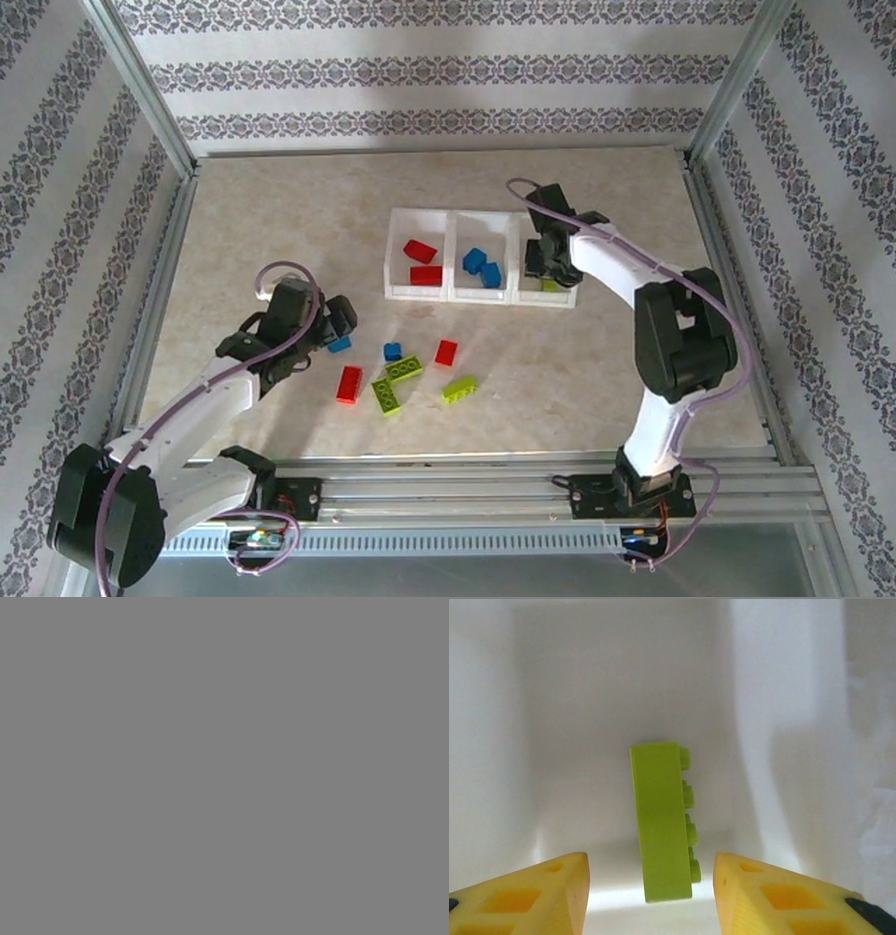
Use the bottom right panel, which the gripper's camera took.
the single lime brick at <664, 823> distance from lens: 12cm
